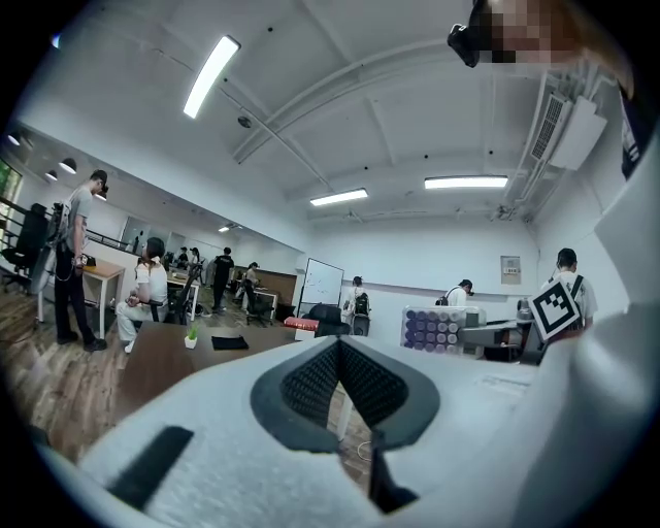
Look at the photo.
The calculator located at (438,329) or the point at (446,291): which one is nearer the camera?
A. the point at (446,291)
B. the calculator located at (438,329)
B.
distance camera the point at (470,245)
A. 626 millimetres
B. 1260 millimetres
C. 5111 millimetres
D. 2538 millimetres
D.
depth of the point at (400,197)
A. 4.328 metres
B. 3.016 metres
B.
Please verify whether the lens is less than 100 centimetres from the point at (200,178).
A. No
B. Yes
A.
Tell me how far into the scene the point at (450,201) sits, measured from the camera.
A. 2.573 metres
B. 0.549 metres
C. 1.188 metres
A.
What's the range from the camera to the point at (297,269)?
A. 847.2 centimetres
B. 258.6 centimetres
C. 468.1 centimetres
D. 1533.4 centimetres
C.
